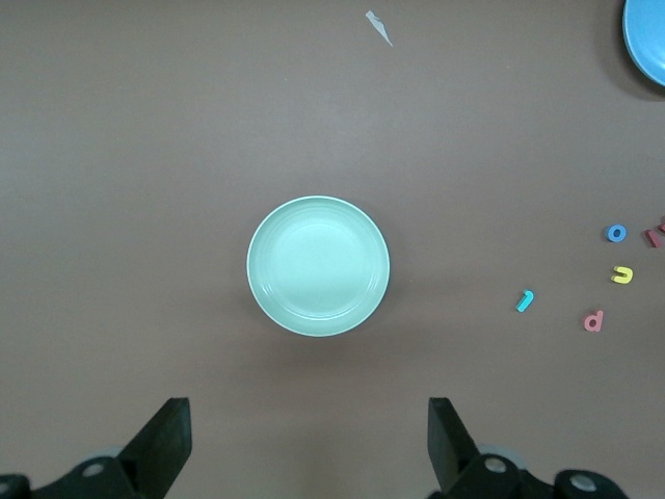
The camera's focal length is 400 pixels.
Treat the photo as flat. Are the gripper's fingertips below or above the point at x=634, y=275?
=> Below.
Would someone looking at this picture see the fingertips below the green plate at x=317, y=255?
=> Yes.
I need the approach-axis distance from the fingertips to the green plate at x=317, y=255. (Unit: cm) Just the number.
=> 41
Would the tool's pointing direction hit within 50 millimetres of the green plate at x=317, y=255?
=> Yes.
